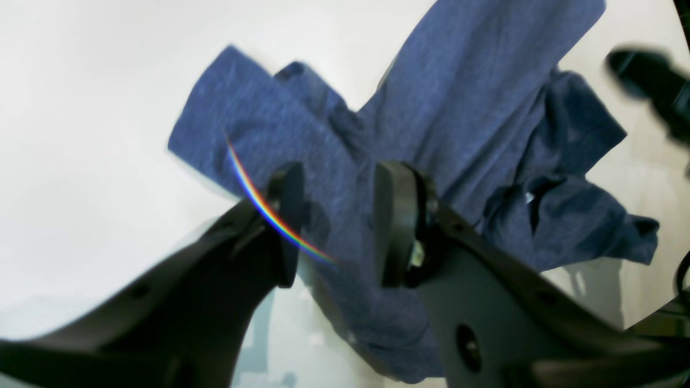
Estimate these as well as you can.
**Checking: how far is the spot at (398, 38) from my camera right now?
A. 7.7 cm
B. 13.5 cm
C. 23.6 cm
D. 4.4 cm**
C.

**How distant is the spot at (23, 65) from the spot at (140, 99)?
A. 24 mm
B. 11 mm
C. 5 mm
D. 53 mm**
D.

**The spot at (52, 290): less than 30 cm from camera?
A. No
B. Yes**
B.

